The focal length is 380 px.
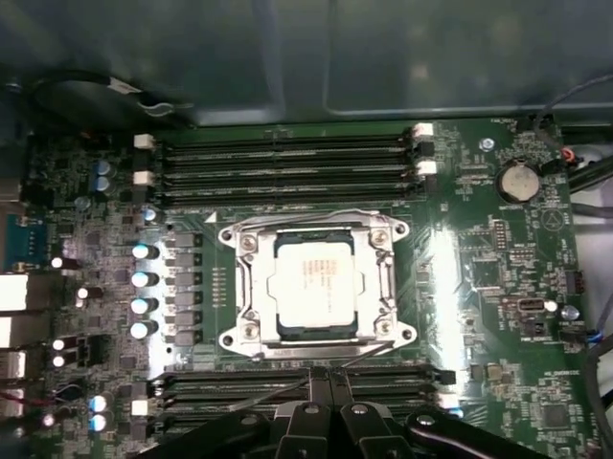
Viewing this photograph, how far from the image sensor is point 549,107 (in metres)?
0.190

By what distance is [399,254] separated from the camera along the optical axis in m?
0.205

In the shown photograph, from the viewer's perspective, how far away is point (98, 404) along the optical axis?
0.189 m

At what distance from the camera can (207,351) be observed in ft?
0.656

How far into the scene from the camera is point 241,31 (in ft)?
0.459

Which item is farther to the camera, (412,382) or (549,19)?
(412,382)

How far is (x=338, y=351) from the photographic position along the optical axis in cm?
19.7

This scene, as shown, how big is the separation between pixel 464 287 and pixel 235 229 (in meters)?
0.127

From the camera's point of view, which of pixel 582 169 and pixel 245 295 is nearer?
pixel 245 295

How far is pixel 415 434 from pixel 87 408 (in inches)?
7.00

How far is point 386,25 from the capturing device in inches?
5.43

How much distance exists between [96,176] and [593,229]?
290 millimetres

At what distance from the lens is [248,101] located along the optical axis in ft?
0.641

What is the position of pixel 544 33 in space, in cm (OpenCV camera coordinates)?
(9.2, -7.7, 14.4)

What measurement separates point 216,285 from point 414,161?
0.125 m

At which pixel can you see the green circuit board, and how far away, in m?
[478, 288], 0.203 m

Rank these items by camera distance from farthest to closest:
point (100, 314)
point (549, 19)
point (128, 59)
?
point (100, 314) → point (128, 59) → point (549, 19)

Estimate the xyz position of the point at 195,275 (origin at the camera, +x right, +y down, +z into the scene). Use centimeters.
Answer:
(-5.9, 2.2, 20.2)
